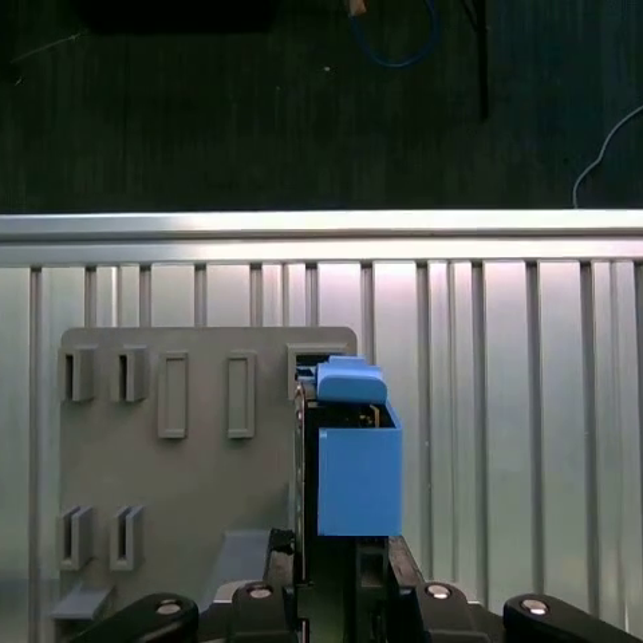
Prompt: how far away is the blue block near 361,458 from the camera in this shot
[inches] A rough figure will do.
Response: 5in

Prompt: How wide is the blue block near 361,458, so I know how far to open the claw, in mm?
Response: 19mm

